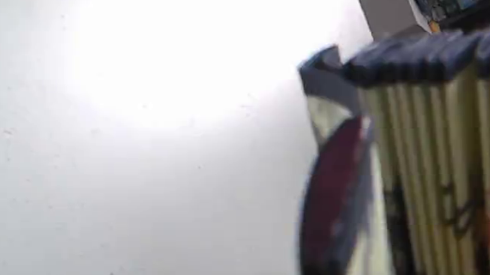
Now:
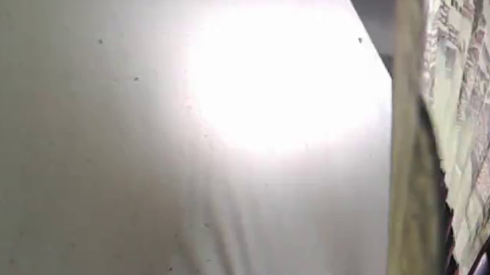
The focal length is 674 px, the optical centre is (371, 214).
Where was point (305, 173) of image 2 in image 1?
[250, 124]
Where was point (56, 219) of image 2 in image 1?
out of view
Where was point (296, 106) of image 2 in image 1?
[202, 44]
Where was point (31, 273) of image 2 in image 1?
out of view
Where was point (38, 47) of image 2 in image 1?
out of view
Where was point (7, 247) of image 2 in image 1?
out of view
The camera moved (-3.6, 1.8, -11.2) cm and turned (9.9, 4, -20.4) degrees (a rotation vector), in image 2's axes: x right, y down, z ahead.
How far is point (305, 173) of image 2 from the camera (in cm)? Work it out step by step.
Same point in image 1: (250, 124)
Lens distortion: small
Corrected for the turn = (250, 124) rotated by (-9.9, -4, 20.4) degrees = (222, 193)
Parallax in x = 222 - 305 = -83 px
Pixels from centre = 222 - 371 = -149 px
Depth = (focal length * move right - pixels from centre * move ahead) / parallax = (674 * (-3.6) - (-149) * (-11.2)) / (-83) = (-2426.4 - 1668.8) / (-83) = -4095.2 / (-83) = 49.3 cm
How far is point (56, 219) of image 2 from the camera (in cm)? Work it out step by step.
Same point in image 1: out of view, so can't triangulate
Depth ~ 22.0 cm
